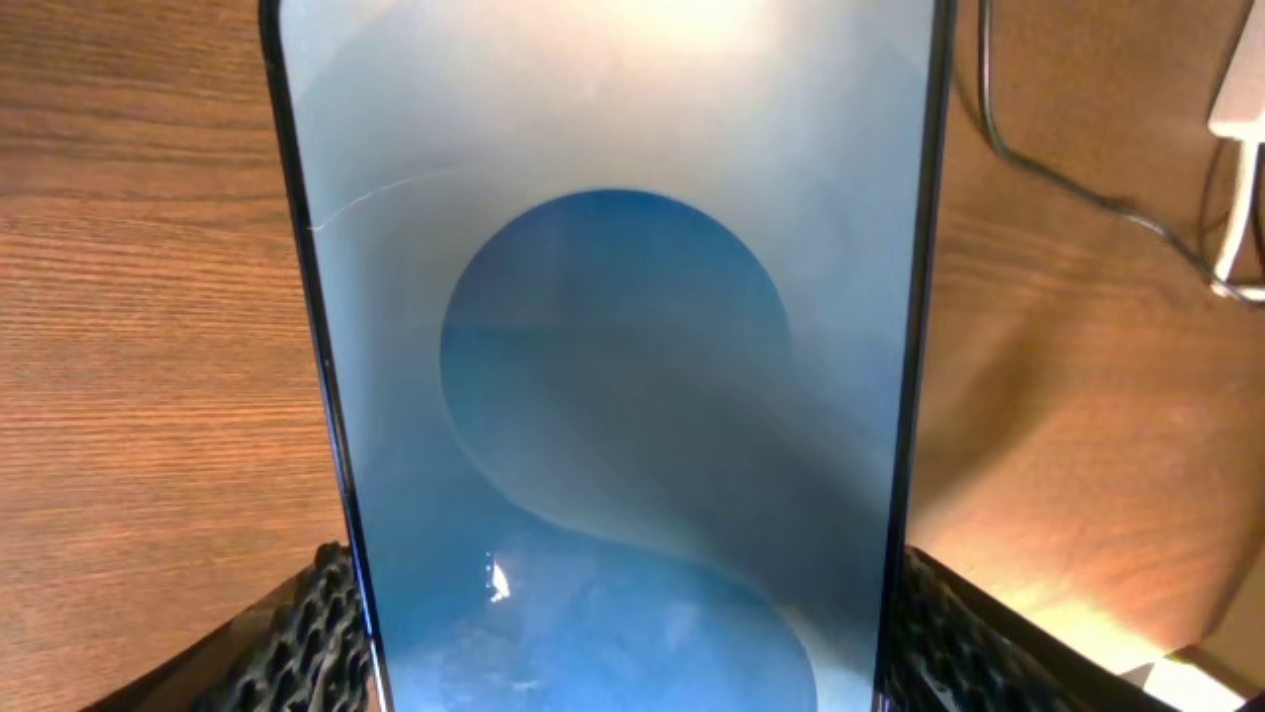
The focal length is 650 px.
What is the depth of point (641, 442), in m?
0.083
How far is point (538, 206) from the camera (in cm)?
7.5
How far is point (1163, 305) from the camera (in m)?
0.428
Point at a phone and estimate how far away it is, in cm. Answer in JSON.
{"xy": [613, 180], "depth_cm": 7.4}
